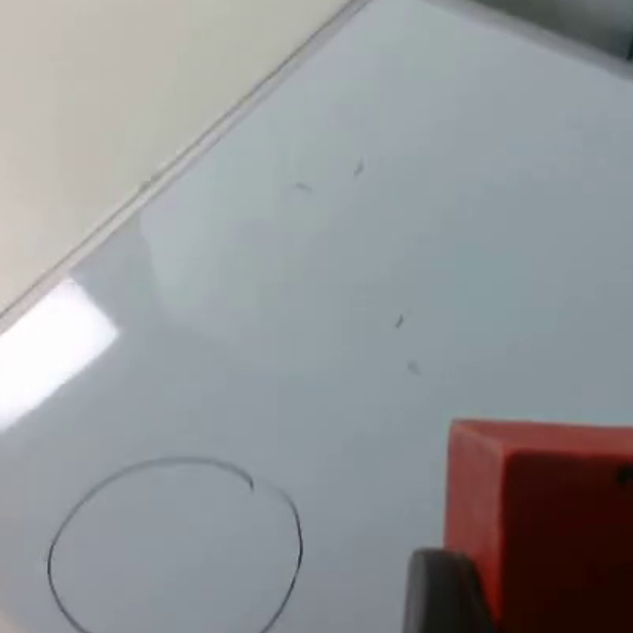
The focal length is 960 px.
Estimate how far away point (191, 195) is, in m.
0.67
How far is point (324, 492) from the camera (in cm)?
53.4
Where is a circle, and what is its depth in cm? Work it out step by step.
Pixel: (173, 562)
Edge pixels: (61, 524), (290, 592)
Size in the image = sqrt((290 - 61)**2 + (592 - 524)**2) = 239 px
Physical size ~ 13.3 cm
Depth = focal length * physical size / size in the image = 960 * 13.3 / 239 = 53.4 cm
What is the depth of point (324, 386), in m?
0.57
